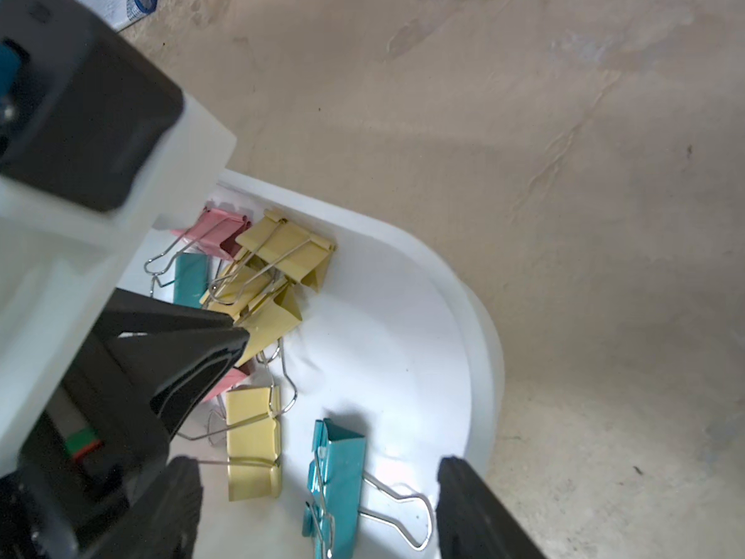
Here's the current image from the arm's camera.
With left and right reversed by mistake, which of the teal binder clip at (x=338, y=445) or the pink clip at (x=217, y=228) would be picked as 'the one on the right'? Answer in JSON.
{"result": "the pink clip"}
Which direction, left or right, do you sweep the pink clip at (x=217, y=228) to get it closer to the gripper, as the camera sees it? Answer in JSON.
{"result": "right"}
